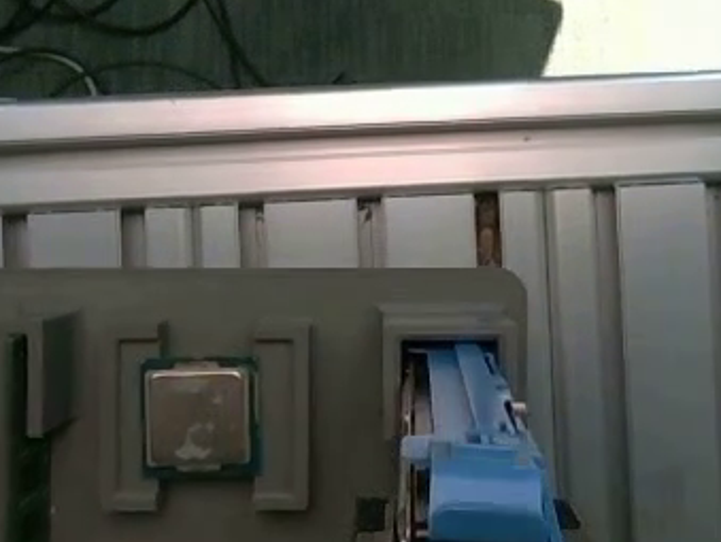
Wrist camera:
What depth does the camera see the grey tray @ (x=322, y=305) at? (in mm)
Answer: 277 millimeters
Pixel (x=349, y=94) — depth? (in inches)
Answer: 11.2 inches
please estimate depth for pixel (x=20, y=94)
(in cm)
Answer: 116.9 centimeters
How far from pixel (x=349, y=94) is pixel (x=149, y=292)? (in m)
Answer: 0.093 meters
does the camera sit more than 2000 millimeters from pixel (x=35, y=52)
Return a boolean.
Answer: false
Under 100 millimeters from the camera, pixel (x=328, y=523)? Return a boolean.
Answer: false
